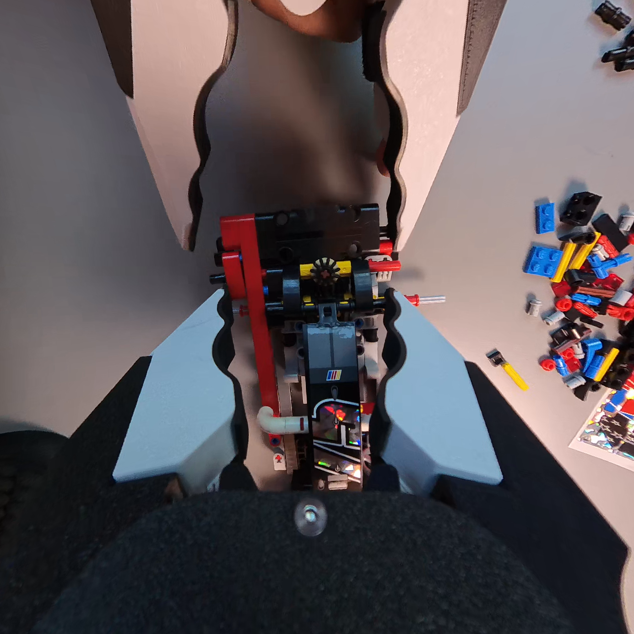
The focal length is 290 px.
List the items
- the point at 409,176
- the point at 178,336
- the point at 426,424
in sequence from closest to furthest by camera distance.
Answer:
the point at 426,424 → the point at 178,336 → the point at 409,176

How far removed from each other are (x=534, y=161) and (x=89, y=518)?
0.23m

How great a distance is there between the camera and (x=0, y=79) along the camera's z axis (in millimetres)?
157

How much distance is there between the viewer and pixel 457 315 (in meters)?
0.18

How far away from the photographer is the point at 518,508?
55 millimetres

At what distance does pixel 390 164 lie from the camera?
0.390 feet

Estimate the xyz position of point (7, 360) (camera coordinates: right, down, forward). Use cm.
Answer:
(-22.0, 3.1, 20.0)

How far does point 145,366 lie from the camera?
0.09 meters

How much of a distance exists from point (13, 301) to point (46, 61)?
14.6cm

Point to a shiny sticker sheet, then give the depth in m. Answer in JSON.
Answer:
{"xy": [621, 428], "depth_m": 0.202}

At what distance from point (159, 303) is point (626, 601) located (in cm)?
43.6

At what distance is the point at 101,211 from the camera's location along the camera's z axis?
0.571 feet

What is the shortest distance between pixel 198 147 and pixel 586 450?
300 millimetres

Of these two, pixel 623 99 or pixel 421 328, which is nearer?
pixel 421 328

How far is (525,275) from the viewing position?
7.01 inches

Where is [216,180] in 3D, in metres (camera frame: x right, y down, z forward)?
(-0.059, -0.081, 0.168)

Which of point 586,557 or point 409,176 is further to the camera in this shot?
point 409,176

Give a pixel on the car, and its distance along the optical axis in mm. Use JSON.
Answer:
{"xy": [332, 358], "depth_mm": 127}

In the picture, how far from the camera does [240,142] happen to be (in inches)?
6.41
